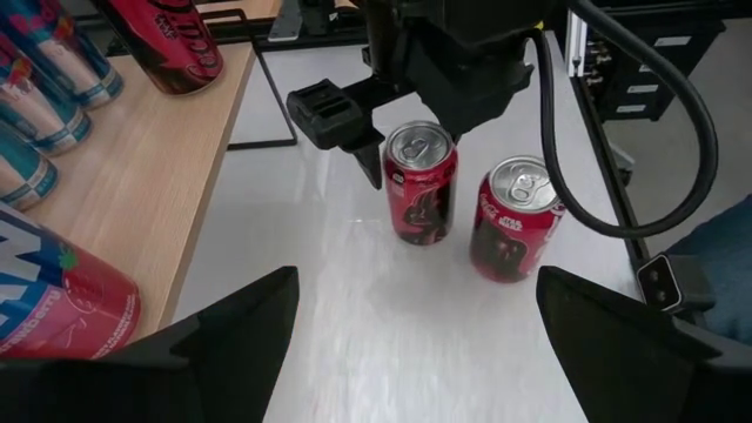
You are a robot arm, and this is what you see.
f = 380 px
<question>To bring the red Fanta can at pixel (68, 299) within the gripper's grasp, should the gripper travel toward the camera image's right side?</question>
<answer>No</answer>
<question>Suppose the gripper picks items starting from the bottom of the frame and working up. Which of the red Fanta can at pixel (68, 299) or the red cola can at pixel (418, 152) does it pick first?</question>
<answer>The red Fanta can</answer>
<question>Advising a photographer using on-camera flash on two matching objects: which risks being underexposed, the red cola can at pixel (418, 152) or the red Fanta can at pixel (68, 299)?</question>
<answer>The red cola can</answer>
<question>If fog creeps into the image from the bottom edge, which of the red Fanta can at pixel (68, 299) or the red cola can at pixel (418, 152) is swallowed first?</question>
<answer>The red Fanta can</answer>
<question>Would it be a mistake to say the red Fanta can at pixel (68, 299) is farther from the camera than the red Coca-Cola can at pixel (521, 210)?</question>
<answer>Yes</answer>
<question>Suppose a hand presses on the camera-view left side of the red Coca-Cola can at pixel (521, 210) and shoves it sideways; will the red Coca-Cola can at pixel (521, 210) go toward the gripper or away from the gripper?</question>
<answer>Away from the gripper</answer>
